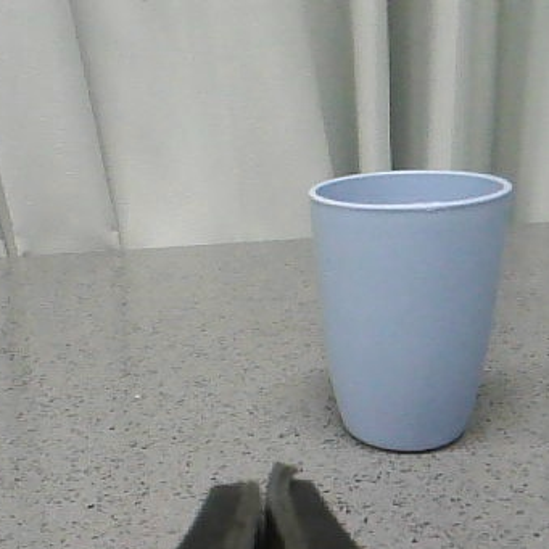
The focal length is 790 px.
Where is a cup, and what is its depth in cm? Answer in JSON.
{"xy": [408, 242], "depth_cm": 27.9}
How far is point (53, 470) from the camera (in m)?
0.33
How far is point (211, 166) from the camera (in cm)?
65.9
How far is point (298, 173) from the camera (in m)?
0.66
